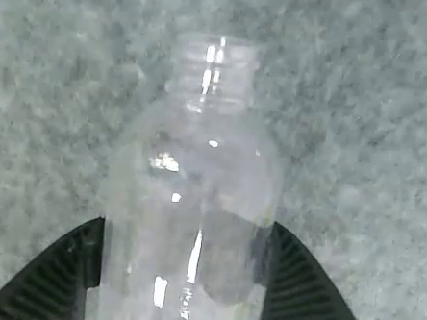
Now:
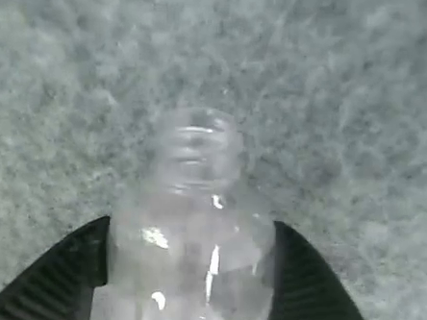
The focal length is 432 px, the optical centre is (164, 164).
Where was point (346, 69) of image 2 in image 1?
[328, 52]
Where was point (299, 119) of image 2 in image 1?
[292, 93]
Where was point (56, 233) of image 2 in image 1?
[73, 207]
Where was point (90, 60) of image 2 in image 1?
[124, 37]
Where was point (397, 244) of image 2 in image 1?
[365, 205]
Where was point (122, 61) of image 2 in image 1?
[150, 41]
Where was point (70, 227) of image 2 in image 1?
[86, 201]
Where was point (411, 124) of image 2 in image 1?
[375, 99]
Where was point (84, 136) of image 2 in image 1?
[110, 110]
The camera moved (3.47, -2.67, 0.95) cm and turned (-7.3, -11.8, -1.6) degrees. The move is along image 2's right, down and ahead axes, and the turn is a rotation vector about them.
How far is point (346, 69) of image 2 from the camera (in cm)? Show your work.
In image 1: (328, 52)
Lens distortion: small
Without the rotation = (328, 52) rotated by (7.3, 11.8, 1.6) degrees = (456, -19)
Disparity in x = 456 - 346 = 110 px
Pixels from centre = 456 - 164 = 292 px
Depth = (focal length * move right - pixels from centre * move ahead) / disparity = (432 * 3.47 - 292 * 0.95) / 110 = (1499.04 - 277.4) / 110 = 1221.64 / 110 = 11.1 cm
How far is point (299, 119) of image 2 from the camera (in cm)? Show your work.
In image 1: (292, 93)
Lens distortion: small
Without the rotation = (292, 93) rotated by (7.3, 11.8, 1.6) degrees = (406, 31)
Disparity in x = 406 - 299 = 107 px
Pixels from centre = 406 - 164 = 242 px
Depth = (focal length * move right - pixels from centre * move ahead) / disparity = (432 * 3.47 - 242 * 0.95) / 107 = (1499.04 - 229.9) / 107 = 1269.14 / 107 = 11.9 cm
